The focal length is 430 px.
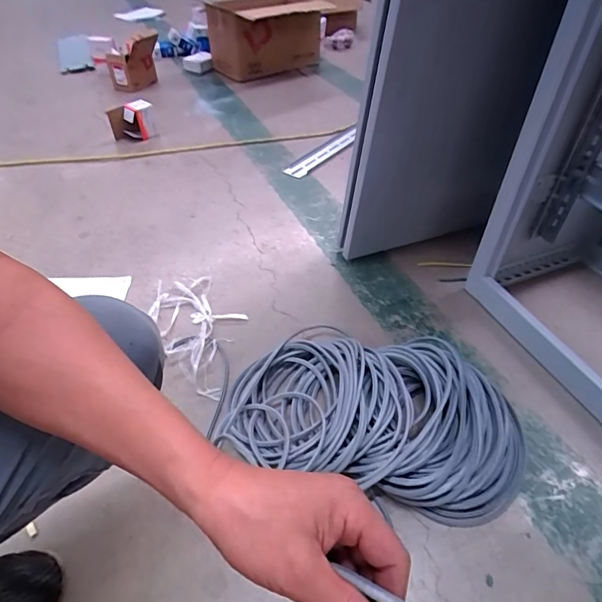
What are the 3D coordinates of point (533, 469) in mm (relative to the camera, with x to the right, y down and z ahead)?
(371, 269, 681)

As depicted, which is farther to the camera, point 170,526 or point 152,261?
point 152,261

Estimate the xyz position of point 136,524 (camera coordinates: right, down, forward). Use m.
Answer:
(-0.243, 0.330, 0.632)

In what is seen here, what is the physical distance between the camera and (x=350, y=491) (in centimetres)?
26.3

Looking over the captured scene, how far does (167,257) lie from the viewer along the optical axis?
107.5cm

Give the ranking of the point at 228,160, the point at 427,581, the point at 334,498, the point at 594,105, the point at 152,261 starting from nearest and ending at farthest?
1. the point at 334,498
2. the point at 427,581
3. the point at 594,105
4. the point at 152,261
5. the point at 228,160

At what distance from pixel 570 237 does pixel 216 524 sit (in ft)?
3.49

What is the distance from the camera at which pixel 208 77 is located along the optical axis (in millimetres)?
1928

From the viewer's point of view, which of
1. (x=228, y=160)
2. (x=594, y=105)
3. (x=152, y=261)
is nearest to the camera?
(x=594, y=105)

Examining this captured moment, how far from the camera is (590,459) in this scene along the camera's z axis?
706 millimetres

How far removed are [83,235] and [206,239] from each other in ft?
1.12

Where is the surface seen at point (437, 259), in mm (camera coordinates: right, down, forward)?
(331, -101, 1033)

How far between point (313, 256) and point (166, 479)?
83.2cm

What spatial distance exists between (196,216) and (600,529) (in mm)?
1070

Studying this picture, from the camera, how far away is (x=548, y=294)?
97.2 cm

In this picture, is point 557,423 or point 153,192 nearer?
point 557,423

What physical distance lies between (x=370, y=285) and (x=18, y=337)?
2.537 ft

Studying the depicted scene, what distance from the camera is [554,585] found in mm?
569

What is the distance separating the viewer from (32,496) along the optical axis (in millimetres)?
354

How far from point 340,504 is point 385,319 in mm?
676

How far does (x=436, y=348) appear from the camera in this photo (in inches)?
31.07

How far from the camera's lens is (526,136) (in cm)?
75.6

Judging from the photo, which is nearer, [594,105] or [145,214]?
[594,105]
